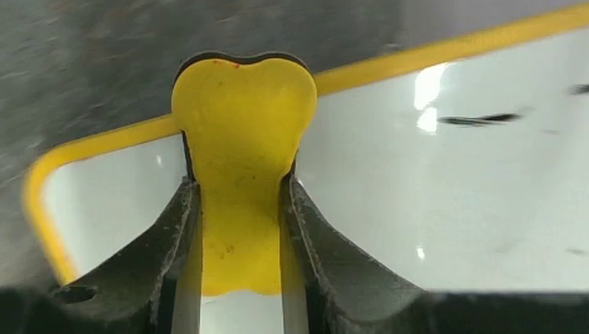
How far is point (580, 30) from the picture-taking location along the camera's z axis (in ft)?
0.469

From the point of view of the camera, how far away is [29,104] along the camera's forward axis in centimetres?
18.8

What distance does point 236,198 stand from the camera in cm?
14.4

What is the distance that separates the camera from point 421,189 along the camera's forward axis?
159 mm

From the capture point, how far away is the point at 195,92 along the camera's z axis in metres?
0.130

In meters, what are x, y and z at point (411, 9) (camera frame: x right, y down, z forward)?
(0.067, -0.091, 0.309)

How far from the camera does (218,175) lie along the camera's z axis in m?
0.140

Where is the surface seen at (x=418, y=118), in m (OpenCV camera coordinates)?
(0.034, -0.014, 0.152)

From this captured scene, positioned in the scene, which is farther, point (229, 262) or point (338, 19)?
point (338, 19)

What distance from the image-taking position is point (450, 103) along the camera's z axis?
0.151m

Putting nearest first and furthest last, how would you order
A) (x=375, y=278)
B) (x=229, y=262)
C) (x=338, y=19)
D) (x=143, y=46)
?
(x=375, y=278)
(x=229, y=262)
(x=143, y=46)
(x=338, y=19)

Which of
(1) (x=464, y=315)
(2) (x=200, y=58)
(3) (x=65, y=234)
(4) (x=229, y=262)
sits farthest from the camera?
(3) (x=65, y=234)

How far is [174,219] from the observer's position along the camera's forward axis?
0.366 feet

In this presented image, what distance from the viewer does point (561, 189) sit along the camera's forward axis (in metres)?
0.159

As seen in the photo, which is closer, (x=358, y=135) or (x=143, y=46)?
(x=358, y=135)

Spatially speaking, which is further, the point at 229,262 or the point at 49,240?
the point at 49,240

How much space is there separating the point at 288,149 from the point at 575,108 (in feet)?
0.260

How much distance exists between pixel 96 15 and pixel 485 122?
144 millimetres

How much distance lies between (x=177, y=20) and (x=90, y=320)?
0.194 meters

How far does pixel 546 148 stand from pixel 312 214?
0.254ft

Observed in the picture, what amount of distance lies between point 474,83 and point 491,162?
0.023 meters

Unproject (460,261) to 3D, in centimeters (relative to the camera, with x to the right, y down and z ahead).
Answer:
(4.9, 2.8, 16.7)

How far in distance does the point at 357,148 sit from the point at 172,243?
7.3cm
